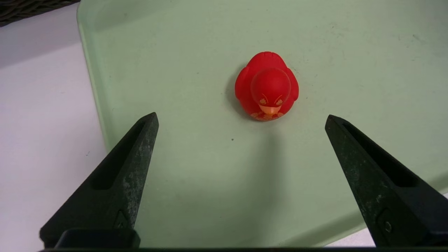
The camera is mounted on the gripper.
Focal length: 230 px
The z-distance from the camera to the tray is 19.3 cm.
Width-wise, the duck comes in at 4.5 cm.
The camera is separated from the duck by 14.0 cm.
